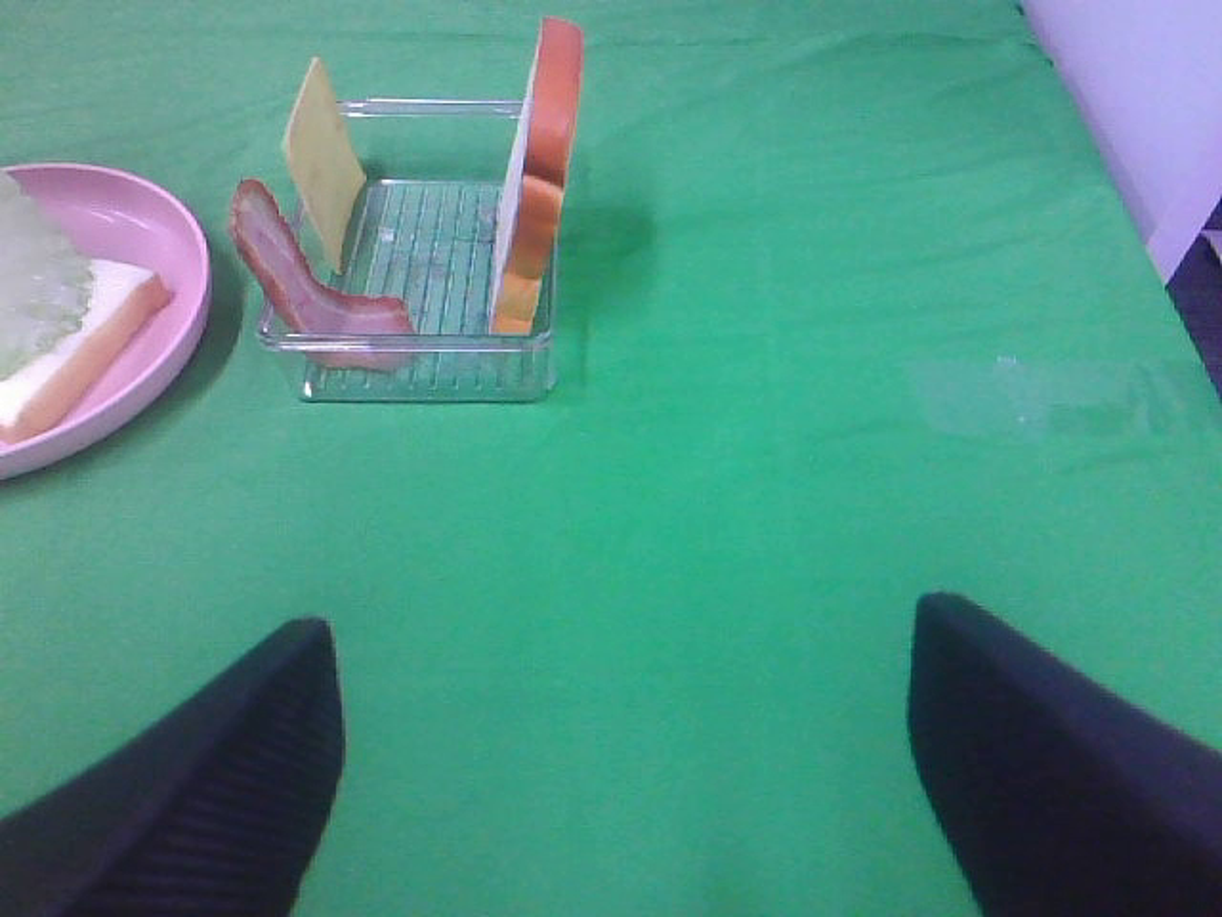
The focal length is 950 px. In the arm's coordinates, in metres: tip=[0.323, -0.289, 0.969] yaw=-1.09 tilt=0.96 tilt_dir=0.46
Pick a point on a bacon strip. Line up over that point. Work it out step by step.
Bacon strip: pixel (312, 306)
Where the gripper would land: below the image
Gap right in the image ≈ -0.131 m
Gap up in the image ≈ 0.269 m
Image right, in the arm's axes = (cos(yaw), sin(yaw)) = (cos(-1.09), sin(-1.09)) = (0.462, -0.887)
Image up, in the arm's axes = (-sin(yaw), cos(yaw)) = (0.887, 0.462)
Move = gap right · image right + gap up · image up = -0.131 · (0.462, -0.887) + 0.269 · (0.887, 0.462) = (0.178, 0.240) m
Goal = tip + move = (0.323, -0.289) + (0.178, 0.240) = (0.501, -0.049) m
Distance to move = √(0.178² + 0.240²) = 0.299 m
Lined up to begin with (within 0.02 m)? 0.299 ≥ 0.02, so no
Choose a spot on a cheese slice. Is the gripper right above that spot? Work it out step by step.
Cheese slice: pixel (325, 167)
Where the gripper would land: below the image
Gap right in the image ≈ -0.137 m
Gap up in the image ≈ 0.359 m
Image right, in the arm's axes = (cos(yaw), sin(yaw)) = (cos(-1.09), sin(-1.09)) = (0.462, -0.887)
Image up, in the arm's axes = (-sin(yaw), cos(yaw)) = (0.887, 0.462)
Move = gap right · image right + gap up · image up = -0.137 · (0.462, -0.887) + 0.359 · (0.887, 0.462) = (0.255, 0.287) m
Goal = tip + move = (0.323, -0.289) + (0.255, 0.287) = (0.578, -0.002) m
Distance to move = √(0.255² + 0.287²) = 0.384 m
Lined up (within 0.02 m)? 0.384 ≥ 0.02, so no
